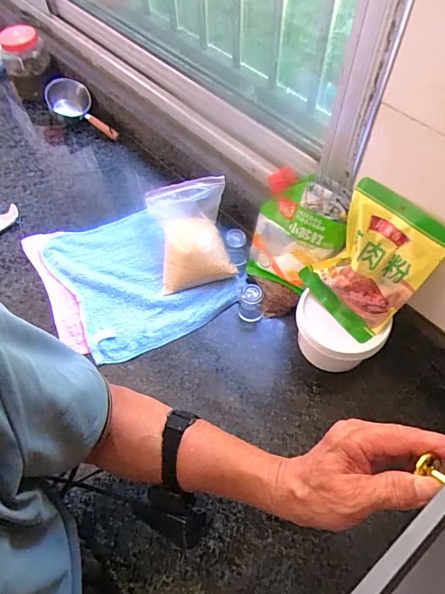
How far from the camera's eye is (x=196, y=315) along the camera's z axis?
0.677 meters

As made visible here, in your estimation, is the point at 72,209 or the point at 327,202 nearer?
the point at 327,202

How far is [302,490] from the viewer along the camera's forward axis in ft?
1.028

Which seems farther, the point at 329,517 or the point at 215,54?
the point at 215,54

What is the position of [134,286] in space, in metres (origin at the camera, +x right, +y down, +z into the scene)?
(-0.153, -0.018, 0.703)

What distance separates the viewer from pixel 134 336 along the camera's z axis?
65.8cm

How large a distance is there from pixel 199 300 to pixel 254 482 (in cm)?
38.0

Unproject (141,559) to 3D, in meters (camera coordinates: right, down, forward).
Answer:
(-0.101, 0.329, 0.510)

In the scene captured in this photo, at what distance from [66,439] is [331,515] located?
0.211 meters

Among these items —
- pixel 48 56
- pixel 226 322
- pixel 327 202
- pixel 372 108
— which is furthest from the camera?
pixel 48 56

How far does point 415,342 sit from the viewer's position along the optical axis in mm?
601

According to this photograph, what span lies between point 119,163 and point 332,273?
54.8 centimetres

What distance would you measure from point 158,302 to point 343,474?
45.2 cm

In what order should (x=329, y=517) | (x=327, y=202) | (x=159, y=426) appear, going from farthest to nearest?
(x=327, y=202) → (x=159, y=426) → (x=329, y=517)

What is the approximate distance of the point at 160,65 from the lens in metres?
0.790

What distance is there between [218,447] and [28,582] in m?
0.171

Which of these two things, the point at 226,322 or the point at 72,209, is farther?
the point at 72,209

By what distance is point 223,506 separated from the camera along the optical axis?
1.758 feet

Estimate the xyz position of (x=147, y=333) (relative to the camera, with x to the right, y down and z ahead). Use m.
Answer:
(-0.122, 0.059, 0.659)

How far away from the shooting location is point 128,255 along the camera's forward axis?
29.14 inches

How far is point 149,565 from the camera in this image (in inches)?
19.92

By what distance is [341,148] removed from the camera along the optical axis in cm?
56.7

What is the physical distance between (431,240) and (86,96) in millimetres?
821
